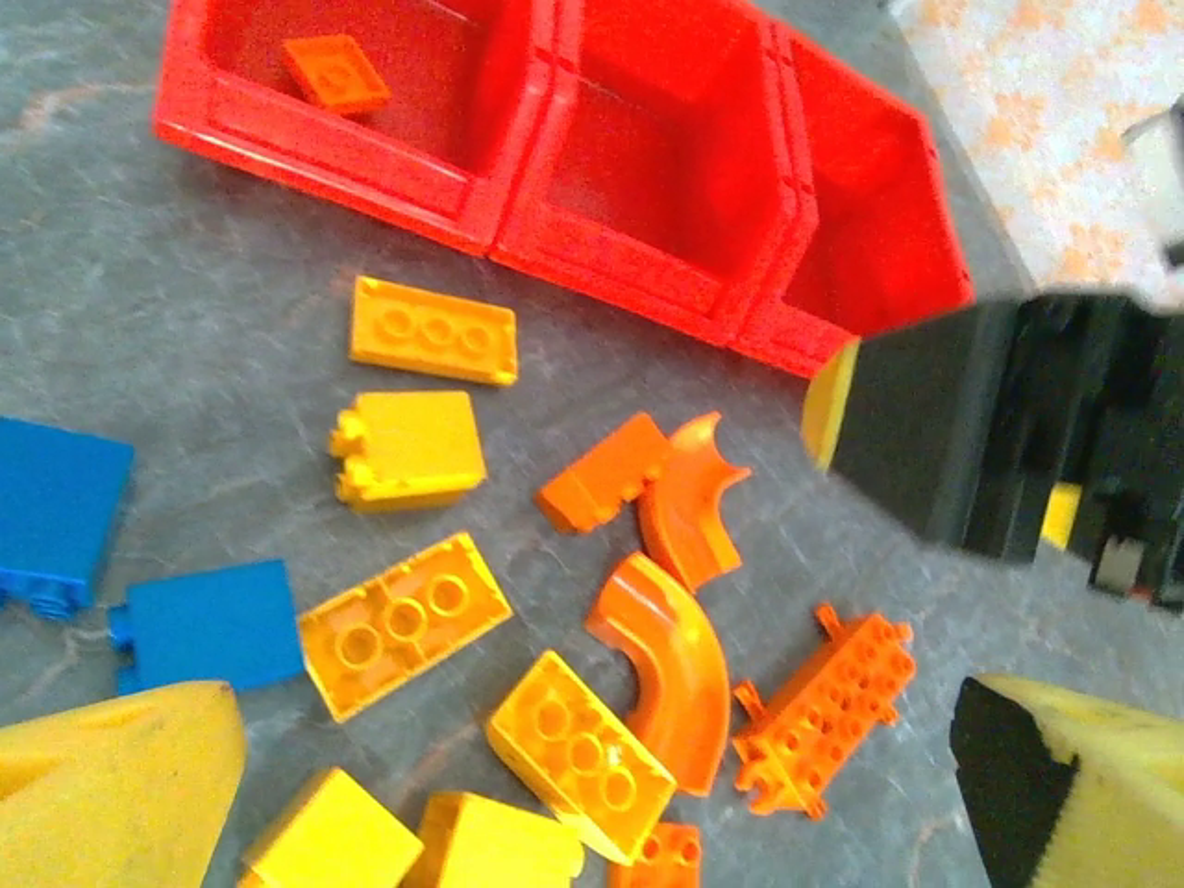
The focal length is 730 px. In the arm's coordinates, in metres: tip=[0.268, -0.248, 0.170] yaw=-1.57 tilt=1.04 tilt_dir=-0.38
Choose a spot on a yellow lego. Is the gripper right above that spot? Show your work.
Yellow lego: pixel (565, 744)
Spot straight below the gripper: (345, 768)
Gap right in the image ≈ 0.071 m
Gap up in the image ≈ 0.010 m
Image right, in the arm's axes = (cos(yaw), sin(yaw)) = (cos(-1.57), sin(-1.57)) = (0.001, -1.000)
Image up, in the arm's axes = (-sin(yaw), cos(yaw)) = (1.000, 0.001)
Move = gap right × image right + gap up × image up = 0.071 × (0.001, -1.000) + 0.010 × (1.000, 0.001) = (0.010, -0.071) m
Goal = tip + move = (0.268, -0.248) + (0.010, -0.071) = (0.278, -0.319) m
Length of the move = √(0.010² + (-0.071)²) = 0.072 m
Lined up (within 0.02 m)? 0.072 ≥ 0.02, so no
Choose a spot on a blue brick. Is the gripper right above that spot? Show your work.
Blue brick: pixel (63, 480)
Spot straight below the gripper: (345, 768)
Gap right in the image ≈ -0.081 m
Gap up in the image ≈ 0.065 m
Image right, in the arm's axes = (cos(yaw), sin(yaw)) = (cos(-1.57), sin(-1.57)) = (0.001, -1.000)
Image up, in the arm's axes = (-sin(yaw), cos(yaw)) = (1.000, 0.001)
Move = gap right × image right + gap up × image up = -0.081 × (0.001, -1.000) + 0.065 × (1.000, 0.001) = (0.065, 0.081) m
Goal = tip + move = (0.268, -0.248) + (0.065, 0.081) = (0.333, -0.167) m
Length of the move = √(0.065² + 0.081²) = 0.104 m
Lined up (within 0.02 m)? 0.104 ≥ 0.02, so no
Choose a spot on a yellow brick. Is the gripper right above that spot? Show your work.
Yellow brick: pixel (404, 444)
Spot straight below the gripper: (345, 768)
Gap right in the image ≈ 0.005 m
Gap up in the image ≈ 0.097 m
Image right, in the arm's axes = (cos(yaw), sin(yaw)) = (cos(-1.57), sin(-1.57)) = (0.001, -1.000)
Image up, in the arm's axes = (-sin(yaw), cos(yaw)) = (1.000, 0.001)
Move = gap right × image right + gap up × image up = 0.005 × (0.001, -1.000) + 0.097 × (1.000, 0.001) = (0.097, -0.005) m
Goal = tip + move = (0.268, -0.248) + (0.097, -0.005) = (0.365, -0.253) m
Length of the move = √(0.097² + (-0.005)²) = 0.097 m
Lined up (within 0.02 m)? 0.097 ≥ 0.02, so no
